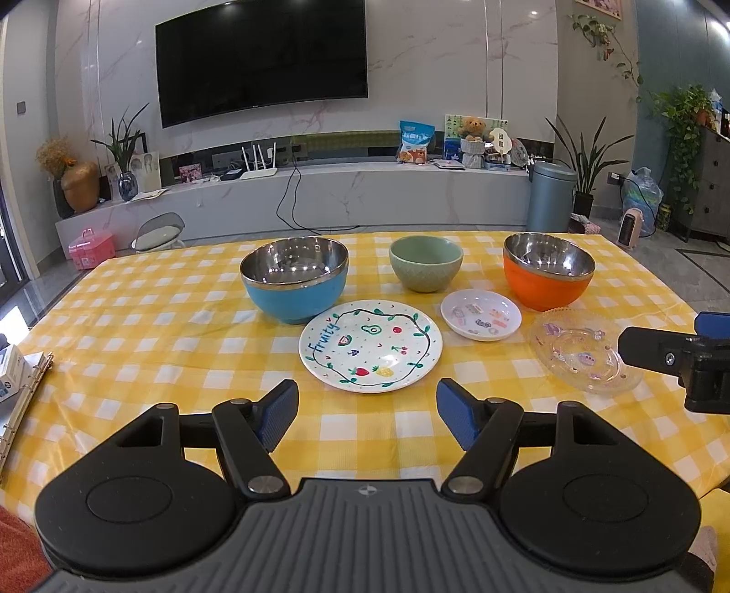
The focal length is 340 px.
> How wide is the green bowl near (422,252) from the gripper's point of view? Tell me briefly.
Just about 90 millimeters.
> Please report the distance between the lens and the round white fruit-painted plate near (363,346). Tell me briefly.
That's 359 millimeters.
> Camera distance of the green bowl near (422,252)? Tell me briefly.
That's 487 millimeters.
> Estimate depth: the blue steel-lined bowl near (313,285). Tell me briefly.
350 millimeters.
